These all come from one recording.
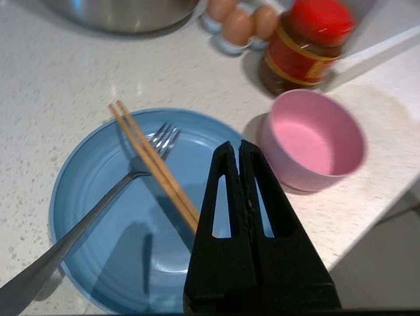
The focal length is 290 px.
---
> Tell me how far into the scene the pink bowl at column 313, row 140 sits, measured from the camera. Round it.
14 inches
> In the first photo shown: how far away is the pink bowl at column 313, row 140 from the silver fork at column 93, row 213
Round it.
10 inches
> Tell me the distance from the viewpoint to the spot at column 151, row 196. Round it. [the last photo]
11 inches
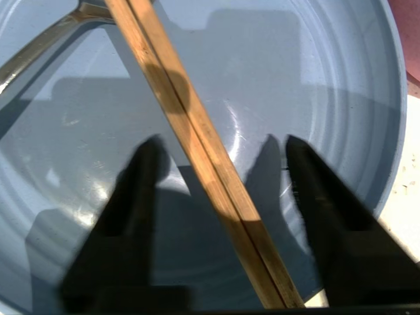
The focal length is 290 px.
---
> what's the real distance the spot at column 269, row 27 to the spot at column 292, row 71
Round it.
1 inch
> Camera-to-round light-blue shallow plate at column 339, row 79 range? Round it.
6 inches
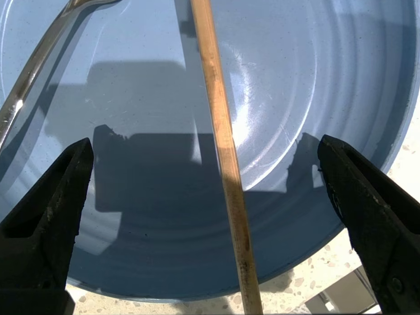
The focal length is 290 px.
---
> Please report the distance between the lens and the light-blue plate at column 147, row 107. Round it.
6 inches
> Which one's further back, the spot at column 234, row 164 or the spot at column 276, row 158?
the spot at column 276, row 158
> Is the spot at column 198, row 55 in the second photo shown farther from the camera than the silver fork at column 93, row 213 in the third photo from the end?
no
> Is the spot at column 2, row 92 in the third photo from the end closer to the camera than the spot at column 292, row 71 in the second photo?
no
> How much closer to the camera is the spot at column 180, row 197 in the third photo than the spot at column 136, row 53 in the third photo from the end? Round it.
10 inches
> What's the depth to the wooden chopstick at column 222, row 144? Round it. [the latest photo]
5 inches
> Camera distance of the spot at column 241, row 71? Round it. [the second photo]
6 inches
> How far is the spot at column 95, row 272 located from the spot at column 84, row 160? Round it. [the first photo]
4 inches
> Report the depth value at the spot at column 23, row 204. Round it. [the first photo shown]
10 inches
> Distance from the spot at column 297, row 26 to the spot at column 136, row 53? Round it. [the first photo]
8 inches
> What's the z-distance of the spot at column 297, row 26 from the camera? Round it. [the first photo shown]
12 inches
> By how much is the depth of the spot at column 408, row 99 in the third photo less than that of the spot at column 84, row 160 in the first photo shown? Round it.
6 inches
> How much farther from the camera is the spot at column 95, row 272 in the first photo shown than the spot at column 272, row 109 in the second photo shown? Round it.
3 inches
